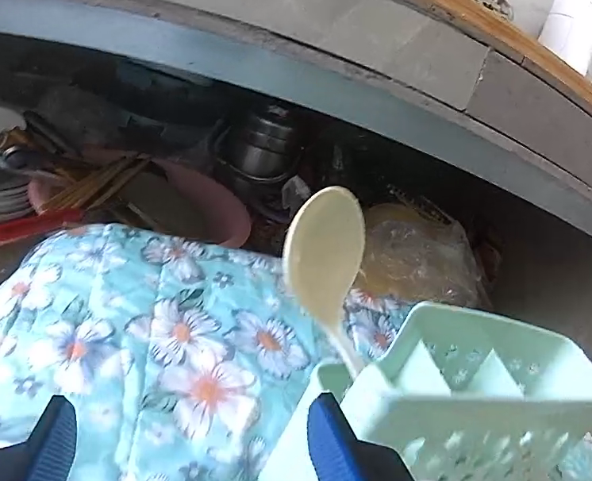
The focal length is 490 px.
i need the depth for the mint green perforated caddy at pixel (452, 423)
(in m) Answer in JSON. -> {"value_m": 0.193}
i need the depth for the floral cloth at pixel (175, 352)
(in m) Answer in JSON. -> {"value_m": 0.321}
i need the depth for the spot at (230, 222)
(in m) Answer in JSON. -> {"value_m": 0.636}
